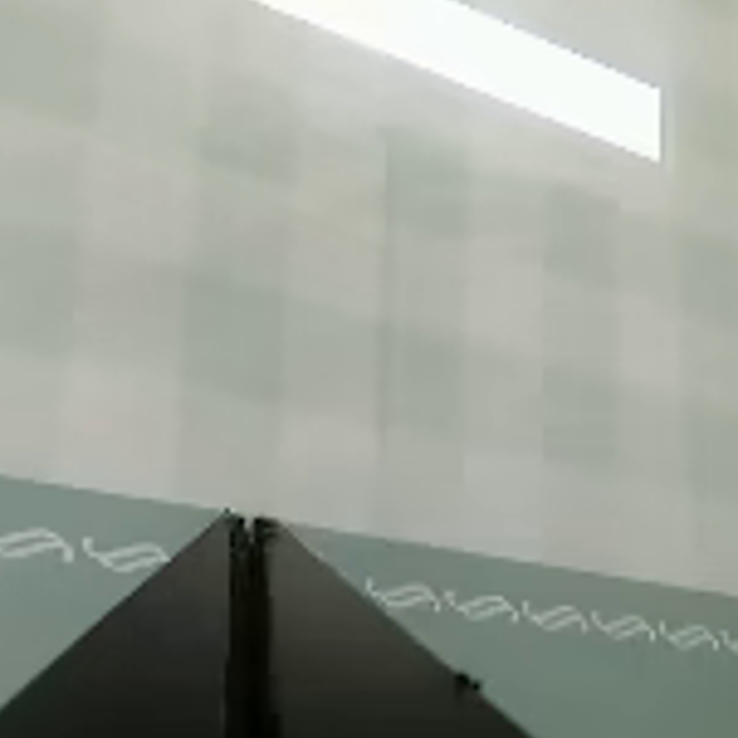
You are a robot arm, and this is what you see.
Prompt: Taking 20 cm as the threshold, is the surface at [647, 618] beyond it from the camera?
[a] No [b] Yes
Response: b

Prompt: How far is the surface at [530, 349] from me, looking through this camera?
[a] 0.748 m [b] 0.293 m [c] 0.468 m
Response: c

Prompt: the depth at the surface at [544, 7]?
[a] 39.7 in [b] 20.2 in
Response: b

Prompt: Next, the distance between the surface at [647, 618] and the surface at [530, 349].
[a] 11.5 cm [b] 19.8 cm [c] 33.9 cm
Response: a

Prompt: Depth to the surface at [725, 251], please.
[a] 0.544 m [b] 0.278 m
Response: a

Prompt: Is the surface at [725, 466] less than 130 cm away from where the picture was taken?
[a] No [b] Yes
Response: b

